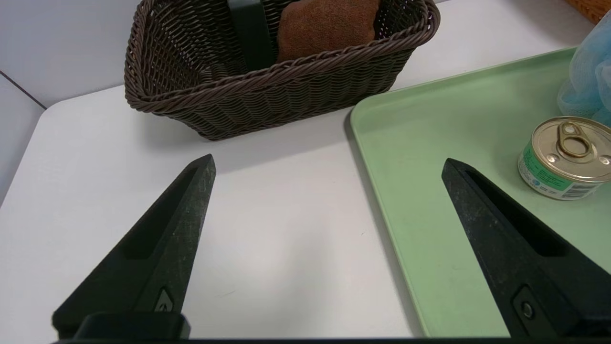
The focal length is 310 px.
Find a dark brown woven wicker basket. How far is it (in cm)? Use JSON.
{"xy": [286, 91], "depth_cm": 29.9}
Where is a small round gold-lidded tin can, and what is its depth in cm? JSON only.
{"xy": [563, 157], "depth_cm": 24.7}
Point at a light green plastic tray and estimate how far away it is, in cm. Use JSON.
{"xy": [429, 144], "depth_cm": 31.6}
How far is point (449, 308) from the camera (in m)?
0.232
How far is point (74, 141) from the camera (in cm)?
41.0
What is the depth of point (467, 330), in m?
0.222
